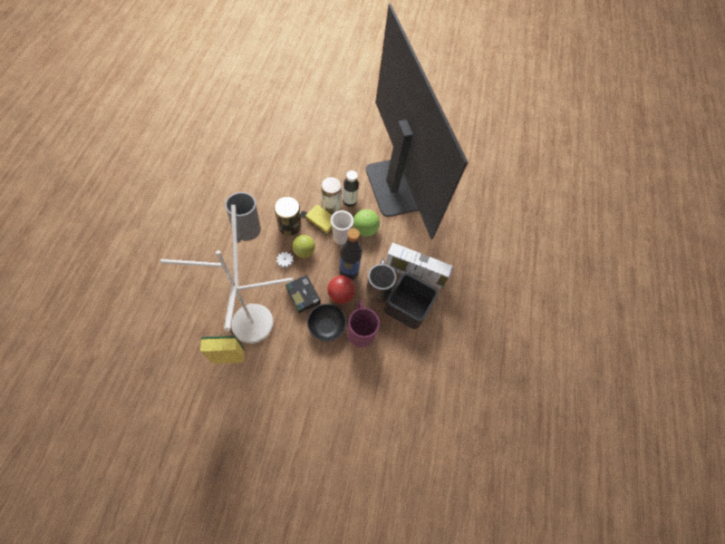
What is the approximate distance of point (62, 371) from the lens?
1.113 meters

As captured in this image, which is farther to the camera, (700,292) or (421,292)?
(700,292)

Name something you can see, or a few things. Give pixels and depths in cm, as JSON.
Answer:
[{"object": "bowl", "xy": [326, 322], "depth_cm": 122.1}, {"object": "mug", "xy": [362, 326], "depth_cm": 122.4}, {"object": "can", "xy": [288, 216], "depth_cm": 123.8}, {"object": "cup", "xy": [341, 222], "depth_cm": 130.7}]

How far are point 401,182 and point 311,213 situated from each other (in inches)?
13.13

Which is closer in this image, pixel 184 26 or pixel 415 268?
pixel 415 268

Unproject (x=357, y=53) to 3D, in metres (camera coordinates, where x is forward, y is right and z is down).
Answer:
(1.713, -0.020, -0.877)

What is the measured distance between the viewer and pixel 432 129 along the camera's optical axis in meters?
1.054

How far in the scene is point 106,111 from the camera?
1.491 metres

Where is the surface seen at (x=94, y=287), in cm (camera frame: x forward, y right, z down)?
(121.5, -76.5, 4.5)

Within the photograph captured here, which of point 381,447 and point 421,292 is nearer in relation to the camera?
point 381,447

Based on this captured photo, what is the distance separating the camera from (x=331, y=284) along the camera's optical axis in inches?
47.53

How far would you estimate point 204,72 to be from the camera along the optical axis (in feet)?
5.269

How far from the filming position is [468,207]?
1.436m

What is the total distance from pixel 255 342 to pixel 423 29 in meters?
1.487

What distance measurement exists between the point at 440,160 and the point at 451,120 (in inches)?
25.19

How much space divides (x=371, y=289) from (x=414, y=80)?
1.851ft

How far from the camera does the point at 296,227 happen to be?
4.280 ft

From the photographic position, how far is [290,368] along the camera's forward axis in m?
1.161
